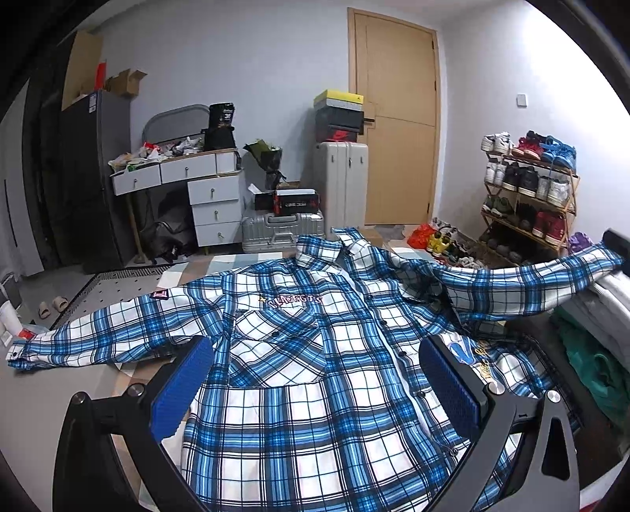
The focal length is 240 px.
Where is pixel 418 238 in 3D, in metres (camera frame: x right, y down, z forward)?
(0.830, -0.253, 1.754)

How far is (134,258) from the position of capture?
148.7 cm

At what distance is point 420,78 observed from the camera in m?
1.46

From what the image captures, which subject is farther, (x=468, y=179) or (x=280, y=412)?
(x=468, y=179)

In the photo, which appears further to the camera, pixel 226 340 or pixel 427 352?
pixel 226 340

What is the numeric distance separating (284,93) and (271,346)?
73.44 inches

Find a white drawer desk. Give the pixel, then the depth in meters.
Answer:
[197,189], 1.391 meters

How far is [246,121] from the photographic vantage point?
1554mm

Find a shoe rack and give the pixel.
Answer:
[531, 189]

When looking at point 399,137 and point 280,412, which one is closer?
point 280,412

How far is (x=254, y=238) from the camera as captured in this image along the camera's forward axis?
1.38m

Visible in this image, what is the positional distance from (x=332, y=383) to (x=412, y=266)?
23.7 centimetres

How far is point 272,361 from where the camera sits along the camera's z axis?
288mm

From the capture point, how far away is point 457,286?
12.32 inches

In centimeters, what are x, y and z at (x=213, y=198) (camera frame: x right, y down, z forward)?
(-63.0, -46.7, 144.3)

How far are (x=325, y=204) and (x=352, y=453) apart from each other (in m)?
1.50

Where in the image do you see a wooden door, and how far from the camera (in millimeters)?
[397, 138], 1752 millimeters

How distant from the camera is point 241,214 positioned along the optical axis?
152.6 centimetres

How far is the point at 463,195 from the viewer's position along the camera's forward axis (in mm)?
1641

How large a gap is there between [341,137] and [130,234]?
165.1 centimetres
